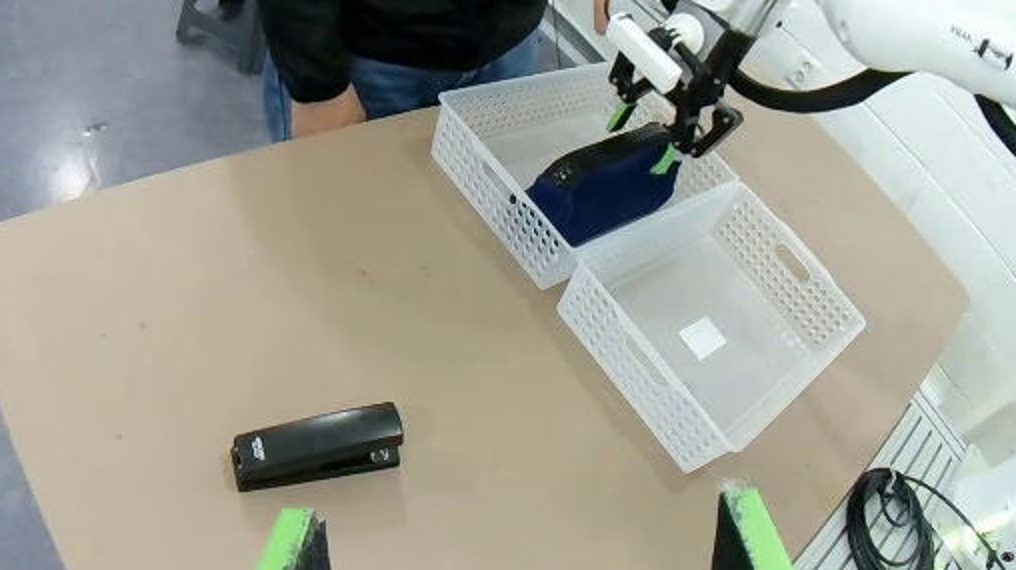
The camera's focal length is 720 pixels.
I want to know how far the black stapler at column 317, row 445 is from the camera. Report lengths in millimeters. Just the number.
464
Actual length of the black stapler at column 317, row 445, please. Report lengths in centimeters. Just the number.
12
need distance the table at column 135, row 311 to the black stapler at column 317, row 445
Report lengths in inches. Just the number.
7
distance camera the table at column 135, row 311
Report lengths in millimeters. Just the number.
512
